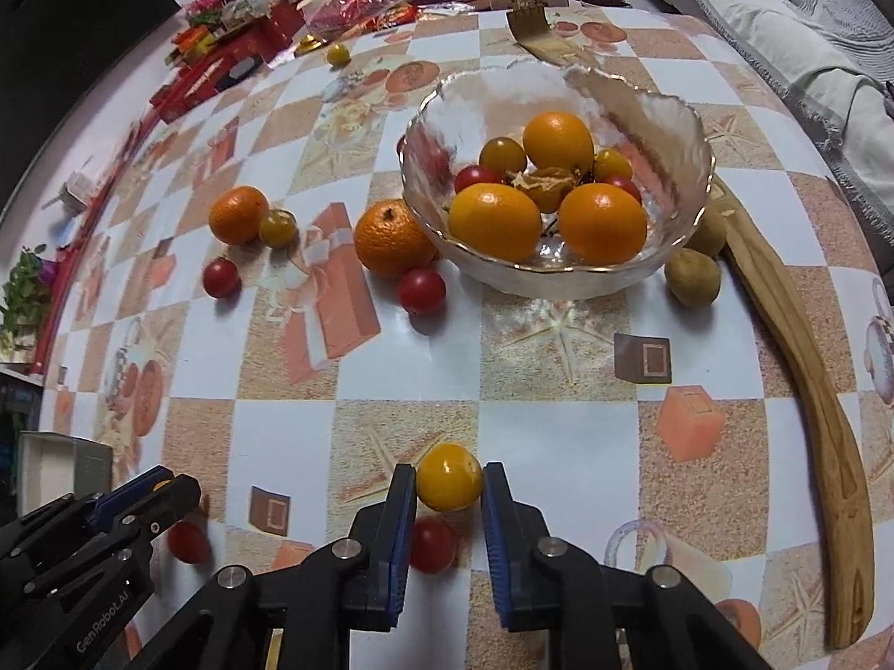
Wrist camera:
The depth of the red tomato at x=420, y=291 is 14.9cm.
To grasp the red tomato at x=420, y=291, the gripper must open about 2.0cm.
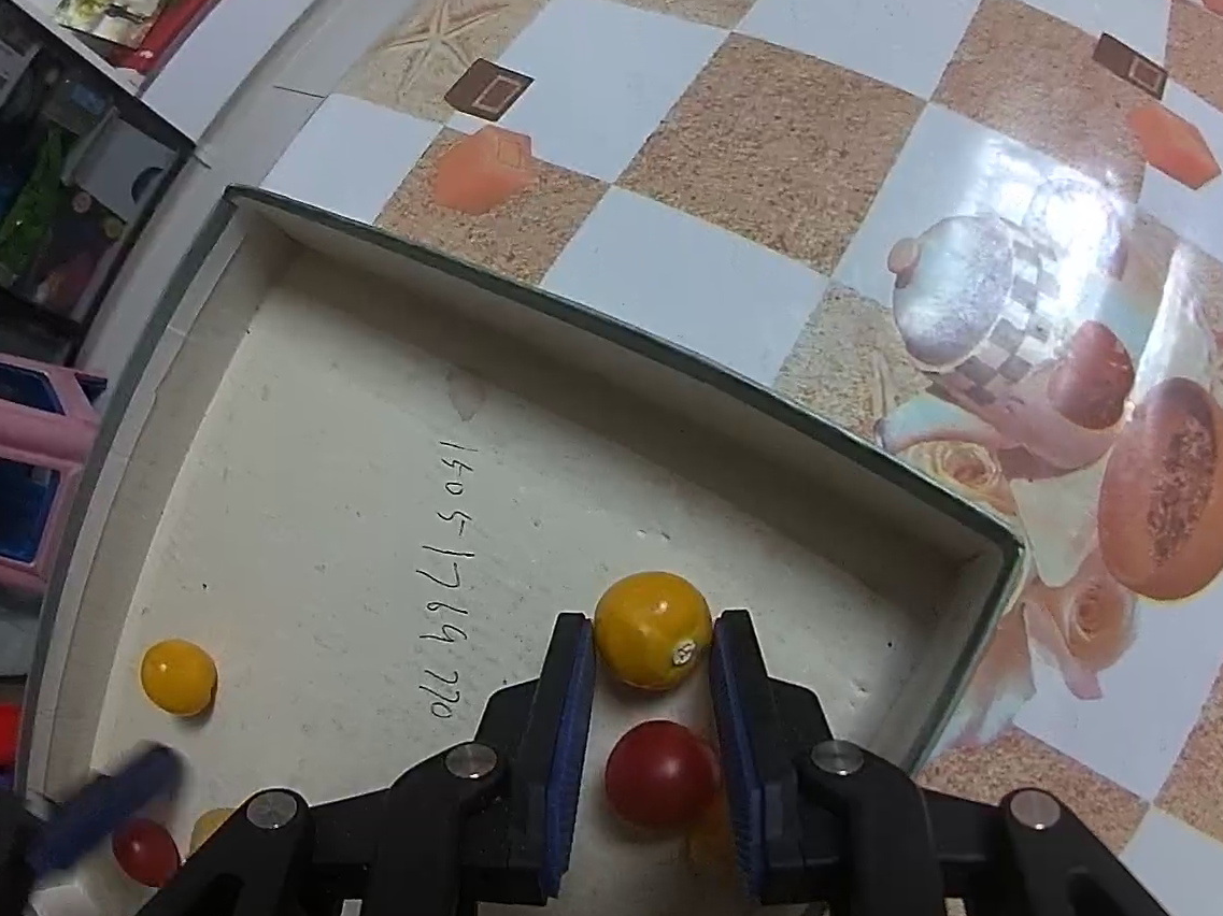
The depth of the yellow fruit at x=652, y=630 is 11.2cm.
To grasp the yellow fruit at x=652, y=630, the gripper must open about 2.1cm.
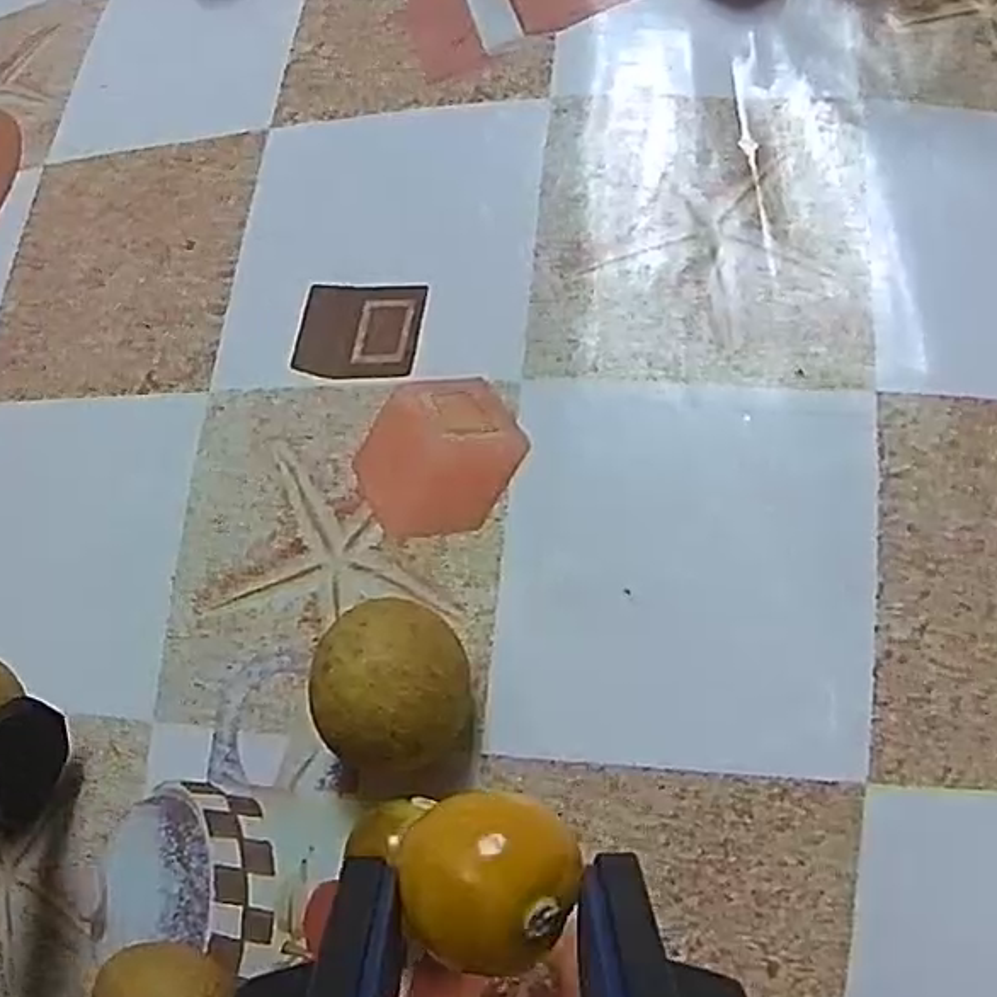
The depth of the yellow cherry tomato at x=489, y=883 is 11.2cm.
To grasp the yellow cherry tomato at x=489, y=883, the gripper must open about 2.1cm.
